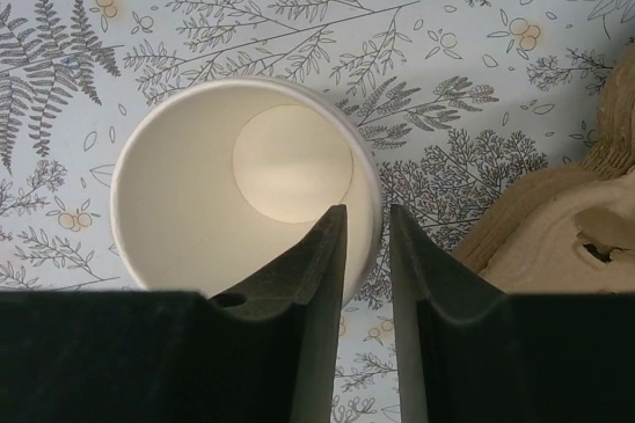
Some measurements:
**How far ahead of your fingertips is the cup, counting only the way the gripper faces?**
roughly 5.7 cm

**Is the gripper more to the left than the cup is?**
nope

